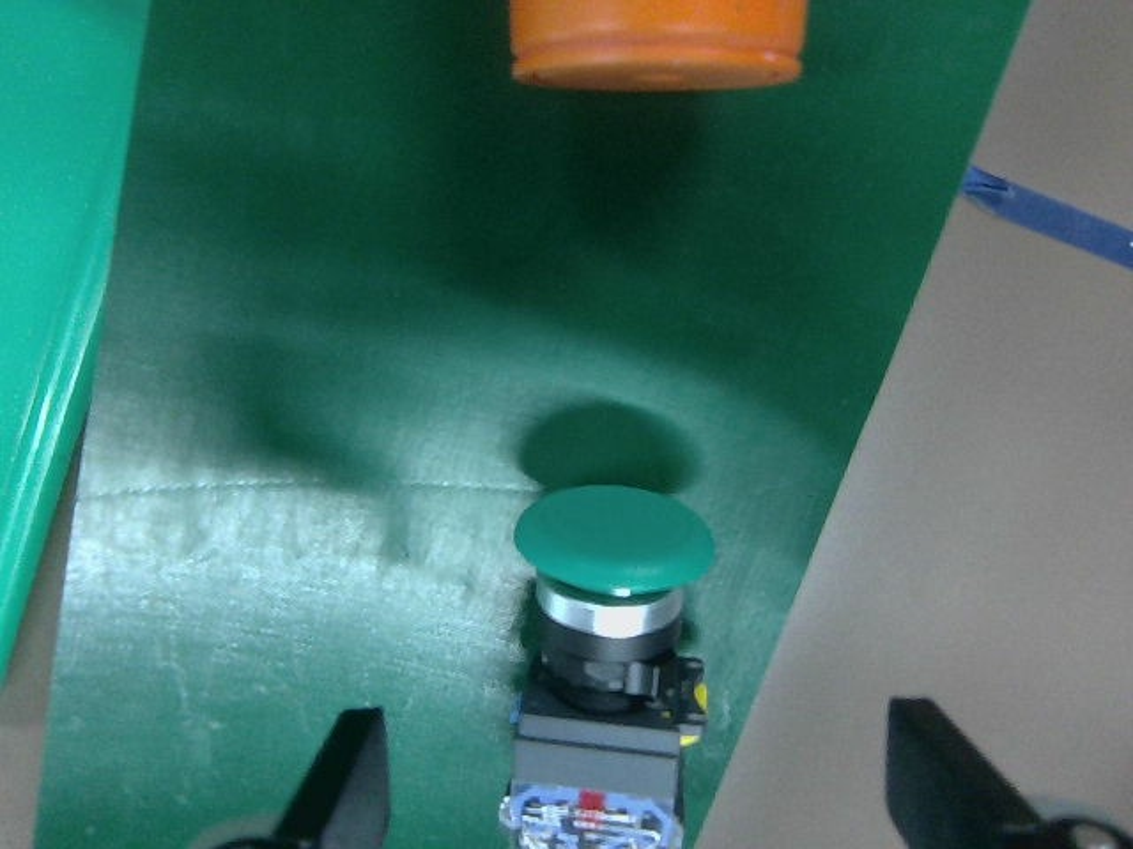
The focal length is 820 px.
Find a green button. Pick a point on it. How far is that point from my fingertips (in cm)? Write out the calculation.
Where the fingertips would meet: pixel (630, 720), depth ≈ 16.0 cm
Green button: pixel (611, 540), depth ≈ 15.6 cm
Ahead = object depth - fingertip depth = 15.6 - 16.0 = -0.4 cm
Right of the fingertips ≈ -0.4 cm
Down from the fingertips ≈ -3.6 cm
Distance = √(ahead² + right² + down²) = √((-0.4)² + (-0.4)² + (-3.6)²) = 3.6 cm
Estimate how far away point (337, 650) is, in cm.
17.5
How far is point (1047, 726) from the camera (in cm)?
28.6
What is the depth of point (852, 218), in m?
0.157
